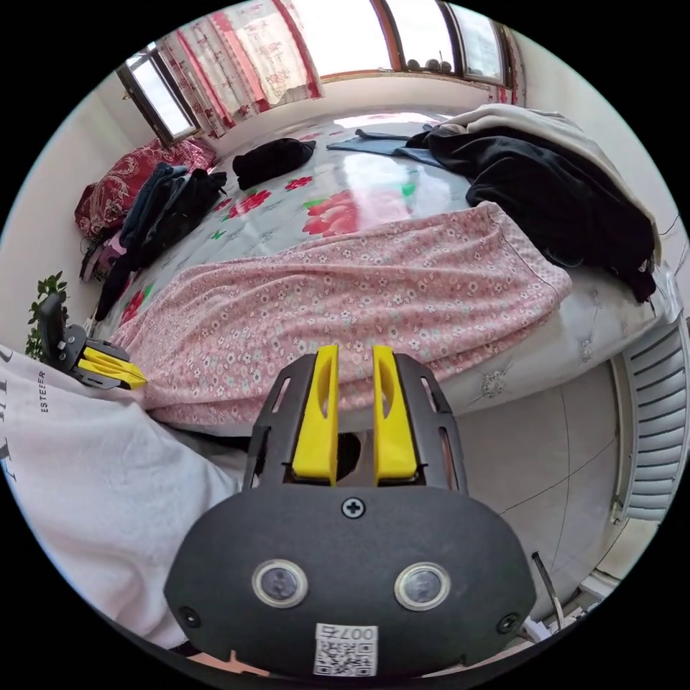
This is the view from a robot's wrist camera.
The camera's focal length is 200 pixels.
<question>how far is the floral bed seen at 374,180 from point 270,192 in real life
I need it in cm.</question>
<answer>~27.5 centimeters.</answer>
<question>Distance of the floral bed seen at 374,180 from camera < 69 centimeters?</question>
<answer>Yes.</answer>
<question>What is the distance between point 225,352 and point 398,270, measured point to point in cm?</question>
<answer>~23.0 centimeters.</answer>
